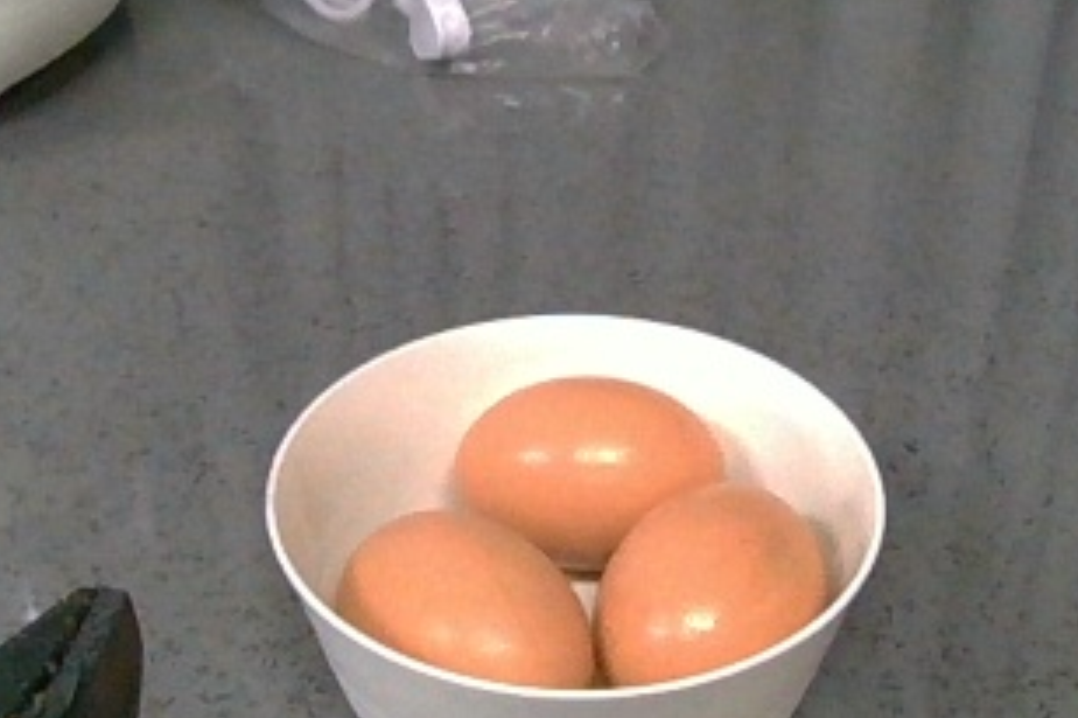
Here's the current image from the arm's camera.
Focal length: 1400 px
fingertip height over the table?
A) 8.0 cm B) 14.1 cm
B)
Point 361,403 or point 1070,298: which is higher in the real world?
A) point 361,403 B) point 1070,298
A)
